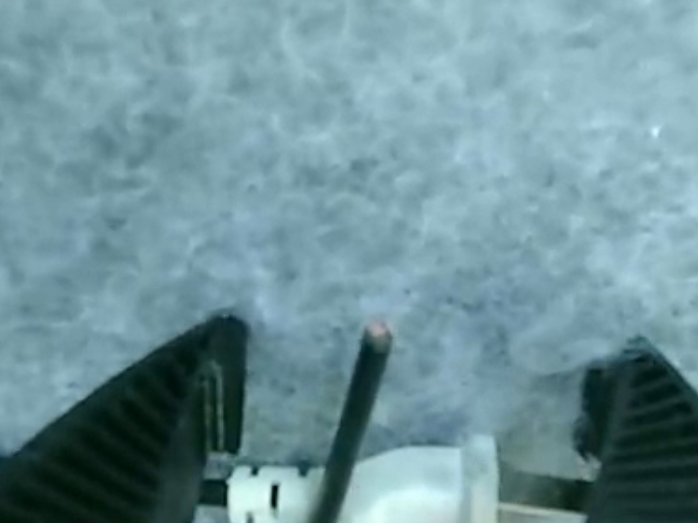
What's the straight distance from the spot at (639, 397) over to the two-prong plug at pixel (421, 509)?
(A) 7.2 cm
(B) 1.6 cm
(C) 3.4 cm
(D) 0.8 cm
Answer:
C
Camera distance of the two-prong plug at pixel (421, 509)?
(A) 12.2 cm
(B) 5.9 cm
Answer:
A
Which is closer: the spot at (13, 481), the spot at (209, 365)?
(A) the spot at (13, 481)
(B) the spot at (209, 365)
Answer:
A
